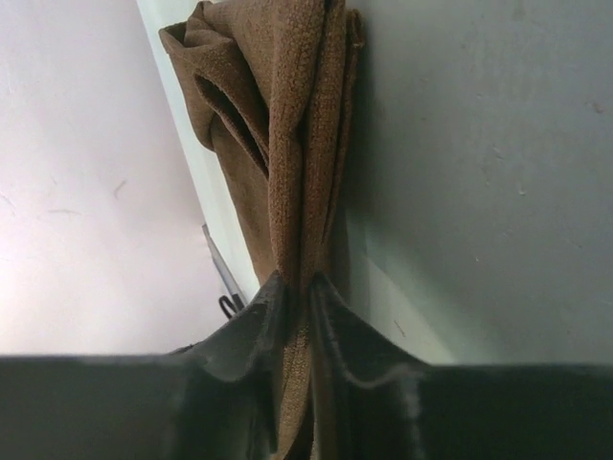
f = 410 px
From the viewpoint of this photo, the surface at column 47, row 310 is 0.727 meters away.
The distance from the camera to the surface at column 47, row 288 is 0.713 meters.
The surface at column 321, row 22 has a depth from the camera of 0.108 meters.
From the viewpoint of this photo, the surface at column 367, row 117 is 0.117 meters away.
The real-world distance between the surface at column 67, row 312 and the surface at column 47, row 288 is approximately 0.061 meters.
